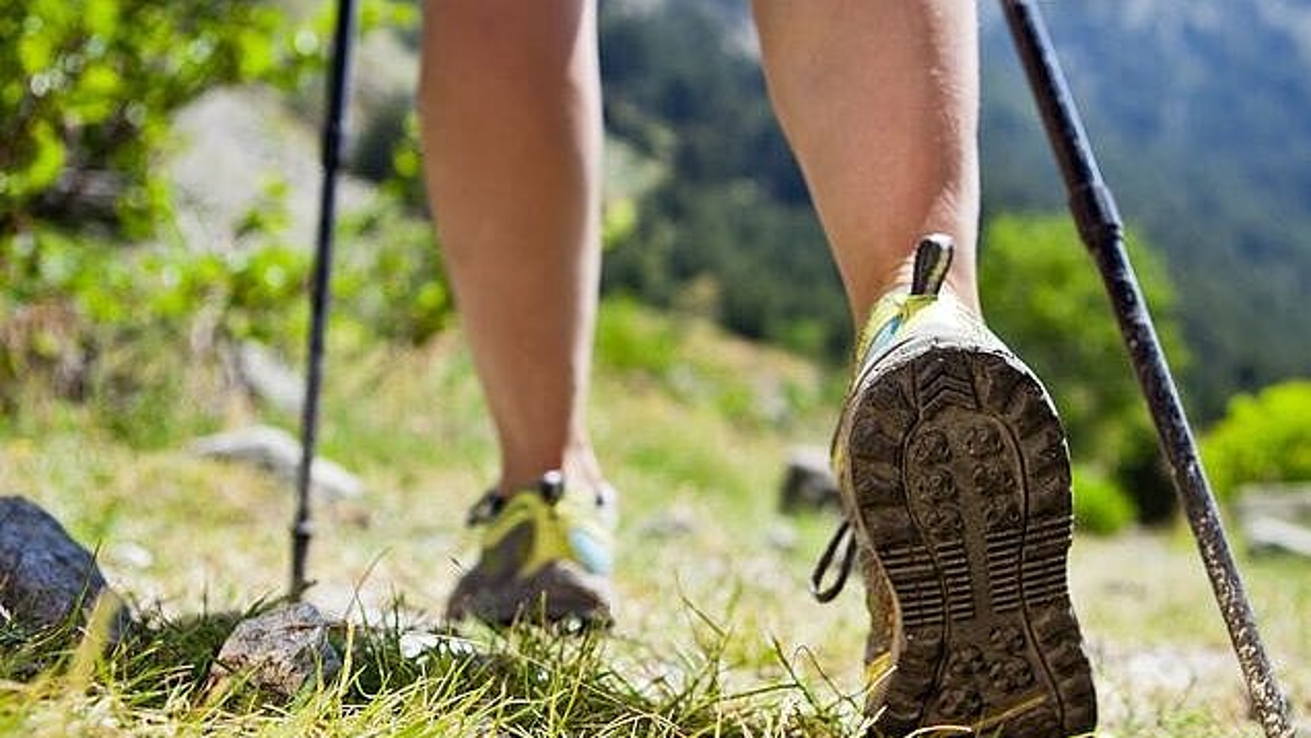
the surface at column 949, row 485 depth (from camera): 6 feet
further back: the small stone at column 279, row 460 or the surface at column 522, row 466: the small stone at column 279, row 460
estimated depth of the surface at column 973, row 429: 6 feet
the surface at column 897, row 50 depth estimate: 7 feet
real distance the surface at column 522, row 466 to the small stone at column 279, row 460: 3 feet
